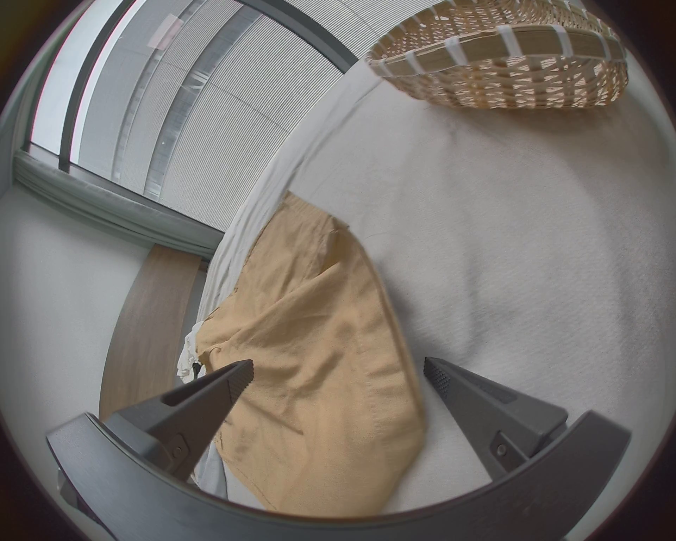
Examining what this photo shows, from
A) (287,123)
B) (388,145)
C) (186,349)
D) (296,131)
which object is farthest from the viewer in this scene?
(287,123)

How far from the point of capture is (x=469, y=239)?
0.088m

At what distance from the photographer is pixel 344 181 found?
213mm

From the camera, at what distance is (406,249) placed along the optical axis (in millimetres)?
119

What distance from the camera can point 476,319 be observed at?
0.074 metres

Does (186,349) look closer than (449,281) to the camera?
No

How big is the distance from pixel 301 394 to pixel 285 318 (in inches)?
2.70

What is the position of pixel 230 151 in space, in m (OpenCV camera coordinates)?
(-0.641, -0.715, 0.874)

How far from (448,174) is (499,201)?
4.5cm

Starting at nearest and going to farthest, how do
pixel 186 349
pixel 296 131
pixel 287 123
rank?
pixel 186 349 → pixel 296 131 → pixel 287 123

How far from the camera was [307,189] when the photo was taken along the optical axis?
28.8 centimetres

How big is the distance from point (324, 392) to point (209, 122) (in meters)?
1.320

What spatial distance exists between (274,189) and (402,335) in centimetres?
49.2

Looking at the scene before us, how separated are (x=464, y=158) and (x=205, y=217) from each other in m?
1.496

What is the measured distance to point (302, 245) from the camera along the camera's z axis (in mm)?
204

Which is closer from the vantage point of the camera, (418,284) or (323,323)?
(418,284)

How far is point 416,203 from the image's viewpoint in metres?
0.124

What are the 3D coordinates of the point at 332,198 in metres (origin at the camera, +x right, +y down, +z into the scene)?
(-0.006, -0.092, 0.220)

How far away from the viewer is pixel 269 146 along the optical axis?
2.989ft

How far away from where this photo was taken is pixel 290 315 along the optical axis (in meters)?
0.152

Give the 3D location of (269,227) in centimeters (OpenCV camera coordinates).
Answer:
(-14.0, -9.0, 35.8)

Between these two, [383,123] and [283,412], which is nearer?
[283,412]

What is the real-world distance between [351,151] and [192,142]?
3.876 feet
